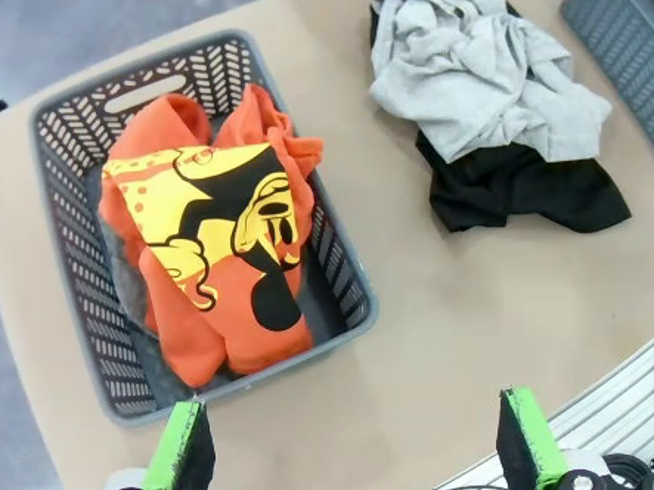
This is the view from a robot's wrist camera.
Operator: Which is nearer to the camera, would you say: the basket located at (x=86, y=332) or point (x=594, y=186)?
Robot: The nearer one is the basket located at (x=86, y=332).
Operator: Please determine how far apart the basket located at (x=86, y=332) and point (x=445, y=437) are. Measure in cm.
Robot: 34.1 centimeters
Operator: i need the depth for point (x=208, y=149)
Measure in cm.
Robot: Somewhere near 33.3 centimeters.
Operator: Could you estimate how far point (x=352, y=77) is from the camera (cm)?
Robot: Roughly 60.6 centimeters from the viewpoint.
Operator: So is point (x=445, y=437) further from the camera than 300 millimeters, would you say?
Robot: Yep
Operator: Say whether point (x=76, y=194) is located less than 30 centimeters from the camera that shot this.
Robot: Nope
